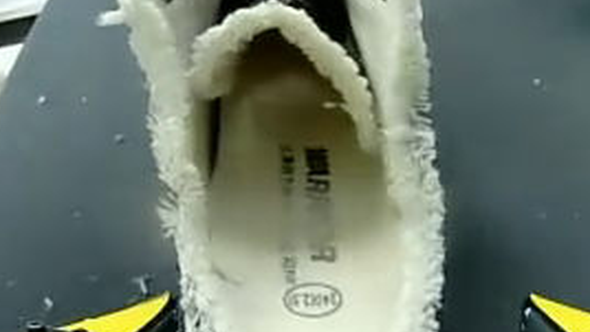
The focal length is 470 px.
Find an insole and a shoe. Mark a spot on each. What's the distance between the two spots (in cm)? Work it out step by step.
Insole: pixel (304, 247), depth ~ 14.6 cm
Shoe: pixel (291, 29), depth ~ 13.2 cm
Offset across the image ~ 6.7 cm
Depth offset = 14.6 - 13.2 = 1.4 cm
Distance = sqrt(offset across the image**2 + depth offset**2) = sqrt(6.7**2 + 1.4**2) = 6.8 cm
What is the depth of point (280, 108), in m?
0.176
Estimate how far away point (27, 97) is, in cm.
21.4
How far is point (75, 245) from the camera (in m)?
0.159
